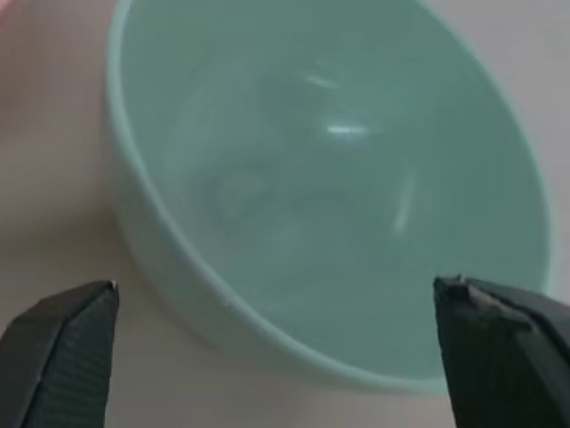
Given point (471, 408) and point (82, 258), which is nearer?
point (471, 408)

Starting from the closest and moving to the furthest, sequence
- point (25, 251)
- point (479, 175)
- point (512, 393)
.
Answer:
point (512, 393) → point (25, 251) → point (479, 175)

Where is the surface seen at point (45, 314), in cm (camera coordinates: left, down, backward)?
(3.2, 1.4, -7.9)

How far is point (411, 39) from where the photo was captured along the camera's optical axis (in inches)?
8.12

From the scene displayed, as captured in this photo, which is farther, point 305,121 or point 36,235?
point 305,121

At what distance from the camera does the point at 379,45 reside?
20.7cm

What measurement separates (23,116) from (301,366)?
0.354ft

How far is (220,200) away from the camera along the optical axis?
18.8 centimetres

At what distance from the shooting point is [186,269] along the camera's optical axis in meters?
0.122

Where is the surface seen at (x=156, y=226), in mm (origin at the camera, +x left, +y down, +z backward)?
(26, 3, -123)

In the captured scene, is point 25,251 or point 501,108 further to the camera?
point 501,108

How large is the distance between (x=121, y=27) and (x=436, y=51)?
114mm

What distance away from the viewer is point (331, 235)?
204 millimetres

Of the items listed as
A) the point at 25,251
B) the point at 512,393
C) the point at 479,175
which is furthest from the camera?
the point at 479,175

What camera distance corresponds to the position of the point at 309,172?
8.23 inches

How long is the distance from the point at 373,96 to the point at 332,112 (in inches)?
0.58

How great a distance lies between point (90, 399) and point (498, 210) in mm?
151

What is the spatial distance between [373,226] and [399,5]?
0.235 ft

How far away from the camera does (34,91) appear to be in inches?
6.85

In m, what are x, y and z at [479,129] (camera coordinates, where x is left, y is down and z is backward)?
(-0.063, -0.028, -0.208)

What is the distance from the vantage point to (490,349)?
0.082 m

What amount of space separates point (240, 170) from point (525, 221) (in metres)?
0.088

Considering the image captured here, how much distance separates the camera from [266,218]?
19.5cm
